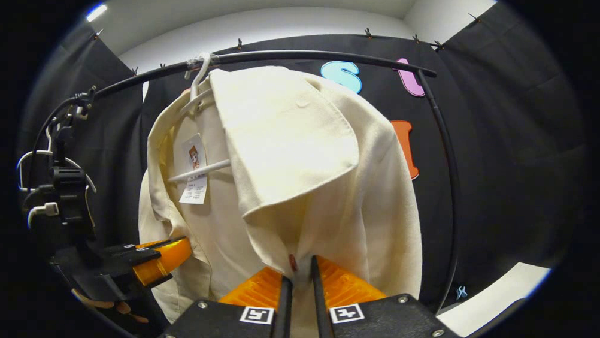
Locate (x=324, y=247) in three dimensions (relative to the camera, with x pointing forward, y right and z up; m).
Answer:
(0.136, 0.019, -0.069)

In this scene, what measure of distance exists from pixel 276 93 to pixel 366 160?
0.299ft

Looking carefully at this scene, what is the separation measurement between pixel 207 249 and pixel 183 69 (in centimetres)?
29.7

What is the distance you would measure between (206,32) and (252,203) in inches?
73.20

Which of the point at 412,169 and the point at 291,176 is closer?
the point at 291,176

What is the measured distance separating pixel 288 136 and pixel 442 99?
4.007 ft

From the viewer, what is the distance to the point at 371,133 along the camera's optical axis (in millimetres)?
129

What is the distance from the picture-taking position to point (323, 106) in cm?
12.6

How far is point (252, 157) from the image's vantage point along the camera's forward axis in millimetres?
114

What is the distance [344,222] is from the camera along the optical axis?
0.14 meters

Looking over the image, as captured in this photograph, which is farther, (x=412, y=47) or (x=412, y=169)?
(x=412, y=47)

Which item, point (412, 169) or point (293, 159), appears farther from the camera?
point (412, 169)

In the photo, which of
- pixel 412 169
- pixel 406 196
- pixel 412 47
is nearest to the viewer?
pixel 406 196

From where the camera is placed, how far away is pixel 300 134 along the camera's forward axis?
0.12 m

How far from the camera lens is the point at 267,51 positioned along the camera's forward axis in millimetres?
244

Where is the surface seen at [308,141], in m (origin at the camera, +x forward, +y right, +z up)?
(0.120, 0.005, 0.020)

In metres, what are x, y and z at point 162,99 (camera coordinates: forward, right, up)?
(0.924, -0.887, 0.505)

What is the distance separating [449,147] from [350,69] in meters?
0.85

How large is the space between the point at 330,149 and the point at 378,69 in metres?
1.12

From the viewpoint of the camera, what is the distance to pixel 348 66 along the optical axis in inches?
36.17

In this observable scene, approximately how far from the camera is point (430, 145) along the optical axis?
0.81 metres

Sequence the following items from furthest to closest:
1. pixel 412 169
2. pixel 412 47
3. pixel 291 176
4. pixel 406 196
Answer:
pixel 412 47, pixel 412 169, pixel 406 196, pixel 291 176

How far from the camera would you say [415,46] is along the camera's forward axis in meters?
0.97
